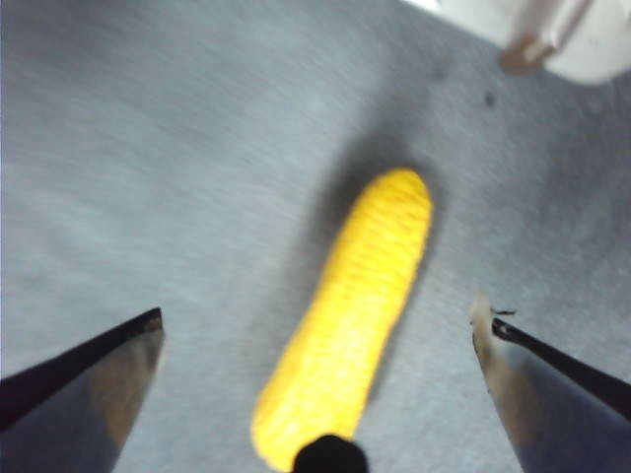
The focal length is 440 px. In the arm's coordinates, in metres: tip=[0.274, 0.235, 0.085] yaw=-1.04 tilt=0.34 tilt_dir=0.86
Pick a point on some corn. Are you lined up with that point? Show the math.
Corn: at (314, 396)
Spot straight below the gripper: (335, 294)
Offset right in the picture ≈ -0.008 m
Offset up in the picture ≈ -0.041 m
Picture right, in the arm's axes = (cos(yaw), sin(yaw)) = (cos(-1.04), sin(-1.04)) = (0.506, -0.862)
Picture up, in the arm's axes = (-sin(yaw), cos(yaw)) = (0.862, 0.506)
Move = offset right · picture right + offset up · picture up = -0.008 · (0.506, -0.862) + (-0.041) · (0.862, 0.506) = (-0.039, -0.014) m
New position = tip + move = (0.274, 0.235) + (-0.039, -0.014) = (0.235, 0.221) m
Length of the move = √((-0.039)² + (-0.014)²) = 0.041 m
Lined up (within 0.02 m)? 0.041 ≥ 0.02, so no
